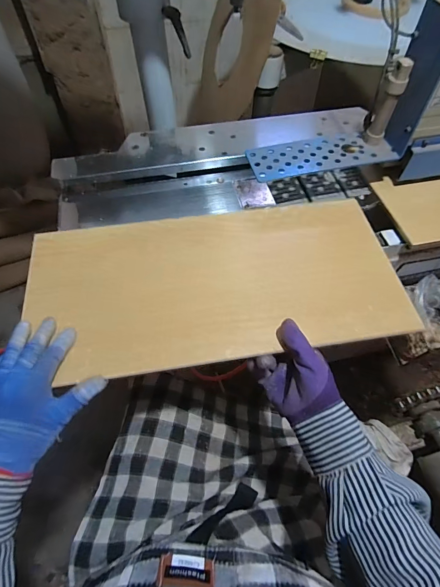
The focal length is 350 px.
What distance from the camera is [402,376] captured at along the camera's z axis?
1389 millimetres

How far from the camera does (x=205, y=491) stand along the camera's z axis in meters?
0.509

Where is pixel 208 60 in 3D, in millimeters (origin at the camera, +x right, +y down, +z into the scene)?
(-41, -858, 1286)

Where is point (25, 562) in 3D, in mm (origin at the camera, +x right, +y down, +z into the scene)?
(-550, 758, 987)

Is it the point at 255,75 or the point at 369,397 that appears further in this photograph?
the point at 369,397

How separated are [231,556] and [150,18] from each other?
2.461ft

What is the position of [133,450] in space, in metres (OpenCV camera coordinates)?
(-0.132, 0.240, 0.536)

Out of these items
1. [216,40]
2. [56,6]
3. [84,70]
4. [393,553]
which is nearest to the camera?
[393,553]

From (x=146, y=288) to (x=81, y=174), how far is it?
0.246m

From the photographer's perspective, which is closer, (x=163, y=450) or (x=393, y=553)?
(x=393, y=553)

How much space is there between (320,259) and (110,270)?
0.964ft

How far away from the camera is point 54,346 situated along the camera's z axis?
40.1 cm

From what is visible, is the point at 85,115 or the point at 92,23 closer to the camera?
the point at 92,23

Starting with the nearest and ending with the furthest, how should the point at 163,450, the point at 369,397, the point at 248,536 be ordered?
the point at 248,536, the point at 163,450, the point at 369,397

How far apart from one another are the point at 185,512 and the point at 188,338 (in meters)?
0.262

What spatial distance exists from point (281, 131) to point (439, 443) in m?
0.645

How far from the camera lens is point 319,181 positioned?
61.1 centimetres

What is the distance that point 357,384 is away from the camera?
4.461 feet

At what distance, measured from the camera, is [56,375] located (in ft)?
1.295

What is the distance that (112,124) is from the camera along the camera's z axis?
193.7 cm

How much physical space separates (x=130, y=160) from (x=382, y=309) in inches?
18.30

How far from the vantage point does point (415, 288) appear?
1.962 feet

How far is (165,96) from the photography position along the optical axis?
2.298 feet
